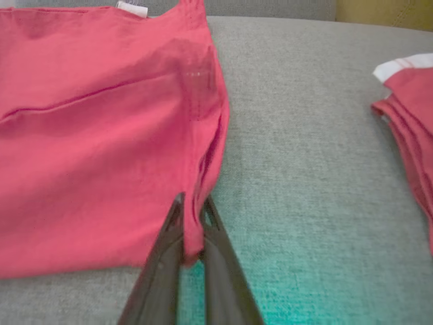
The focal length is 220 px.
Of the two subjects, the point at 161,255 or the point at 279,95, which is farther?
the point at 279,95

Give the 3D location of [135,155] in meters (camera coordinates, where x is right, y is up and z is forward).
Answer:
(-0.039, 0.003, 0.104)

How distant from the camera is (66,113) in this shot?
4.35 inches

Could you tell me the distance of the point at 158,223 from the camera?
0.090m

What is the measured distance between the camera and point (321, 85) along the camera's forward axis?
161mm

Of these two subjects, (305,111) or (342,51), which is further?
(342,51)

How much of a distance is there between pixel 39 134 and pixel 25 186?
33mm

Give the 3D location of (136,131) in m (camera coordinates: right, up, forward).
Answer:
(-0.039, 0.015, 0.106)

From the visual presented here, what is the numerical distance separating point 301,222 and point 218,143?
53 millimetres

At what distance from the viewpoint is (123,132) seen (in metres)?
0.106

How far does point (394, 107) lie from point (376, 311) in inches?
3.98

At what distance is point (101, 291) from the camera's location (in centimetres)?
7.8

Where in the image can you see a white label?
(132, 8)

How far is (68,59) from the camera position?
0.498 ft

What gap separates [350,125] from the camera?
141mm

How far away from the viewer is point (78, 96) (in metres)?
0.112

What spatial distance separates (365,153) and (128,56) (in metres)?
0.162

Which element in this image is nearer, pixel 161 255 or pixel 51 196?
pixel 161 255
